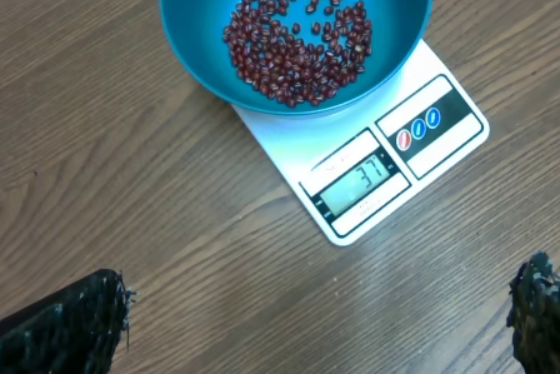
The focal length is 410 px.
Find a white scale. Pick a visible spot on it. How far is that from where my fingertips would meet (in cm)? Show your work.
Where the fingertips would meet: pixel (318, 293), depth: about 9.5 cm
White scale: pixel (359, 156), depth: about 30.7 cm
Forward = object depth - fingertip depth = 30.7 - 9.5 = 21.2 cm
Right of the fingertips: about 2.8 cm
Down from the fingertips: about -2.8 cm
Straight-line distance = sqrt(forward^2 + right^2 + down^2) = sqrt(21.2^2 + 2.8^2 + (-2.8)^2) = 21.6 cm
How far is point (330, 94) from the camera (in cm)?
29.3
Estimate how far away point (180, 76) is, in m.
0.35
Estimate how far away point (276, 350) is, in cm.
30.0
